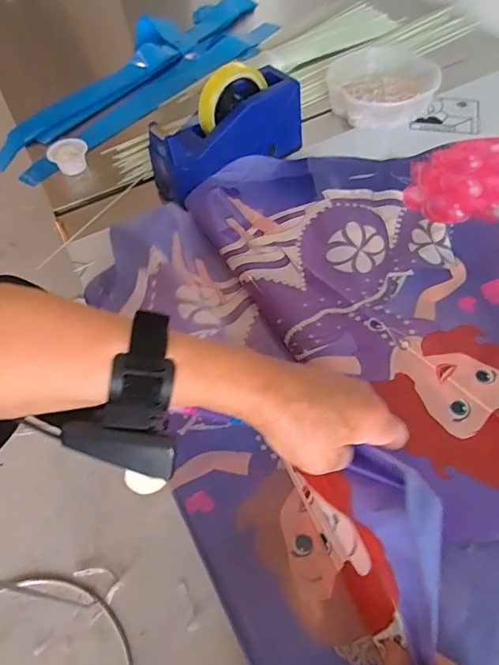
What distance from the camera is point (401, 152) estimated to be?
0.648 meters

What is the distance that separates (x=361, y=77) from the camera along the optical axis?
721 millimetres

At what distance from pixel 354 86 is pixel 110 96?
0.381 m

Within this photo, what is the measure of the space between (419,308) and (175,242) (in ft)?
0.885

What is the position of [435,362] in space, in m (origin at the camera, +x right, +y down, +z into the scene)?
(0.173, 0.028, 0.437)

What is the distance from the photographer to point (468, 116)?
0.681m

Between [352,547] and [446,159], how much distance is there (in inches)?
20.71

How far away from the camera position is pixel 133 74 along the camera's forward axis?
76.4 cm

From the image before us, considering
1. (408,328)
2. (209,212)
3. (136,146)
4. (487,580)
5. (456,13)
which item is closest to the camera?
(487,580)

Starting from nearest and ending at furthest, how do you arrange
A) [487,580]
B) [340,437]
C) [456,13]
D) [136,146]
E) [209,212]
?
[340,437] → [487,580] → [209,212] → [136,146] → [456,13]

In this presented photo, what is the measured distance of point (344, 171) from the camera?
628 millimetres

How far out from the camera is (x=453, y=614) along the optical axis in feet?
1.085

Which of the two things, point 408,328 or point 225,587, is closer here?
point 225,587

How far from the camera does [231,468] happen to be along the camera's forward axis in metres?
0.411

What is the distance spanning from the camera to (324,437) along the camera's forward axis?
28.9cm

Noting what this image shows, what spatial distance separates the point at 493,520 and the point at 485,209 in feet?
1.220

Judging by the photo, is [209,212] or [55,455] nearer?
[209,212]

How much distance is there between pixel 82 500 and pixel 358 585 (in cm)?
63.6

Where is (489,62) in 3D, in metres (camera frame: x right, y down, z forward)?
(0.382, -0.428, 0.747)

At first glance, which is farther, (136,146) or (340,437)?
(136,146)

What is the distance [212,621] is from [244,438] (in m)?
0.462

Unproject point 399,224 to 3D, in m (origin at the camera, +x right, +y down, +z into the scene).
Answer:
(0.179, -0.129, 0.562)

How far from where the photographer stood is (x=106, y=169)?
66.2cm
